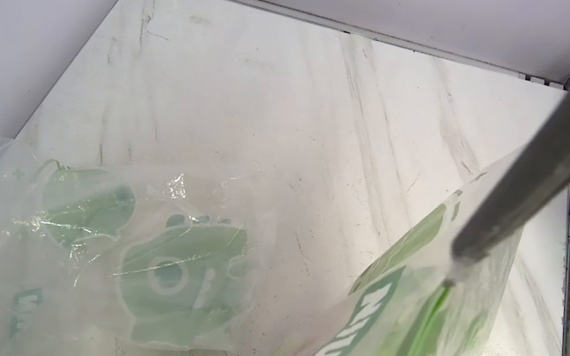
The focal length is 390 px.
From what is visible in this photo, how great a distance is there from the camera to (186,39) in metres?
0.636

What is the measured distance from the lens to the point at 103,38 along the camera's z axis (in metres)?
0.640

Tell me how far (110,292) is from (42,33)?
358 mm

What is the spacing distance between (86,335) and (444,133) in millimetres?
496

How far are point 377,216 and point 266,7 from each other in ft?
1.329

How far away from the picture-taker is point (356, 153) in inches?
20.48

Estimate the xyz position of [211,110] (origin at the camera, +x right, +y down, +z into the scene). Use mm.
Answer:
(-98, -83, 566)

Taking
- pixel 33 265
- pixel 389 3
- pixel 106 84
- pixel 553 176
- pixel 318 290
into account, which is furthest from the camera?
pixel 389 3

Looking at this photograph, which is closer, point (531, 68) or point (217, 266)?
point (217, 266)

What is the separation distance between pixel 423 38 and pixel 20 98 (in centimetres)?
60.2

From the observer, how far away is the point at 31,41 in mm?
575

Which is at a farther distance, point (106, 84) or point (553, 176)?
point (106, 84)

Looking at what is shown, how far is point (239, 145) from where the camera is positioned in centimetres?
53.5

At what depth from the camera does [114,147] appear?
0.539 meters

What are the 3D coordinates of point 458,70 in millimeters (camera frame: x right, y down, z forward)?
(265, -150, 588)

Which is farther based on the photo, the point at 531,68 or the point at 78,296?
the point at 531,68

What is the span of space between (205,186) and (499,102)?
429mm

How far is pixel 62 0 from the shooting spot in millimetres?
609

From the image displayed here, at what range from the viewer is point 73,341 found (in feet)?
1.357

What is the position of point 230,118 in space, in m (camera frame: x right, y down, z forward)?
(-0.071, -0.072, 0.557)

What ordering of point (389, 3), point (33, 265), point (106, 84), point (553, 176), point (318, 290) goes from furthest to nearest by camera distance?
point (389, 3) → point (106, 84) → point (33, 265) → point (318, 290) → point (553, 176)

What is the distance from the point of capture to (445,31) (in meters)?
0.638

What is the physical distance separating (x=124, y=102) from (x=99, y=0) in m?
0.192
